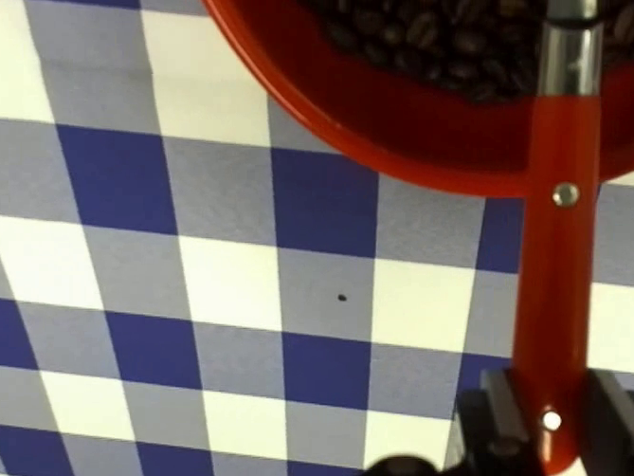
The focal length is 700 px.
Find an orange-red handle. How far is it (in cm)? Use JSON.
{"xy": [563, 151], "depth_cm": 14.7}
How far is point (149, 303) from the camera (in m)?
0.311
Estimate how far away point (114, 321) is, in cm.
32.1
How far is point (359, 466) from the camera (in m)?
0.366
